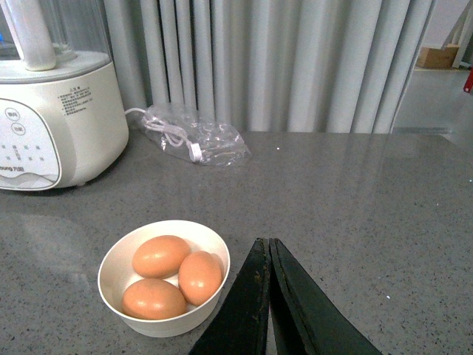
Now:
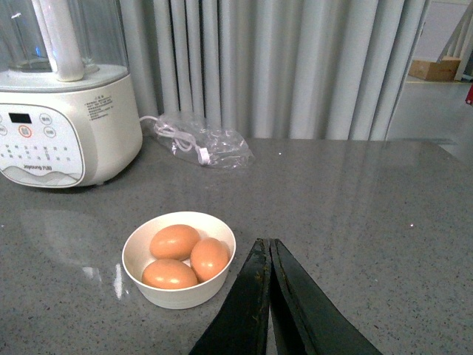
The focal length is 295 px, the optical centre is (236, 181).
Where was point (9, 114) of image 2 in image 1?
out of view
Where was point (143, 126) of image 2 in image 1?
[130, 118]
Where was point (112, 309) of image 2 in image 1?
[88, 338]
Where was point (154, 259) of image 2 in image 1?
[136, 278]
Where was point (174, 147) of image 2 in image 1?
[164, 142]
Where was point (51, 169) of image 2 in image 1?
[23, 170]
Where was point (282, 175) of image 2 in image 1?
[281, 173]
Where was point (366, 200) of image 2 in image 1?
[372, 201]
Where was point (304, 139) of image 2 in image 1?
[303, 132]
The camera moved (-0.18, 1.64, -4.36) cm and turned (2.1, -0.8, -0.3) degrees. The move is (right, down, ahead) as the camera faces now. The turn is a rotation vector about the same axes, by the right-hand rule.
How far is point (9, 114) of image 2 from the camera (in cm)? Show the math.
Same point in image 1: out of view, so can't triangulate
Estimated depth ≈ 39.5 cm
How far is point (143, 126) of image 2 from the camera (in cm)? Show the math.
Same point in image 1: (130, 118)
Lens distortion: small
Corrected for the turn = (130, 118) rotated by (-2.1, 0.8, 0.3) degrees = (136, 129)
Shift in x = 136 - 143 = -7 px, too small to triangulate
Estimated depth ≈ 70.2 cm
